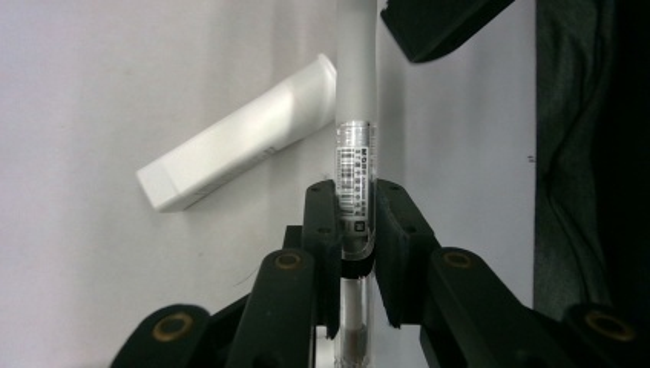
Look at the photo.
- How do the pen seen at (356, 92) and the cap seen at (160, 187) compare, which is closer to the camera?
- the pen
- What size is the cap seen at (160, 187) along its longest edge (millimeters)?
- approx. 19 mm
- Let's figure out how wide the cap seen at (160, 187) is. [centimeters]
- approx. 1.0 cm
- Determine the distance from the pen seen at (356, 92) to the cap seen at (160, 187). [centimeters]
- approx. 9.0 cm
